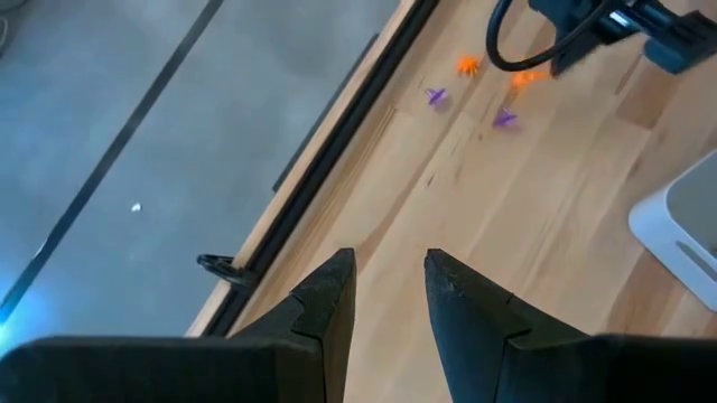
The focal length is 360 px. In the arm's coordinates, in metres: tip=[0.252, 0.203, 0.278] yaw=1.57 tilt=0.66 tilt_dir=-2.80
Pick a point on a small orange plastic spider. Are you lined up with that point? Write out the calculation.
Small orange plastic spider: at (468, 63)
Going straight down, the gripper lands at: (442, 294)
Offset right in the picture ≈ 0.048 m
Offset up in the picture ≈ 0.260 m
Picture right, in the arm's axes = (cos(yaw), sin(yaw)) = (cos(1.57), sin(1.57)) = (0.001, 1.000)
Picture up, in the arm's axes = (-sin(yaw), cos(yaw)) = (-1.000, 0.001)
Move = offset right × picture right + offset up × picture up = 0.048 × (0.001, 1.000) + 0.260 × (-1.000, 0.001) = (-0.260, 0.048) m
Goal = tip + move = (0.252, 0.203) + (-0.260, 0.048) = (-0.008, 0.251) m
Distance to move = √((-0.260)² + 0.048²) = 0.264 m
Lined up (within 0.02 m)? 0.264 ≥ 0.02, so no
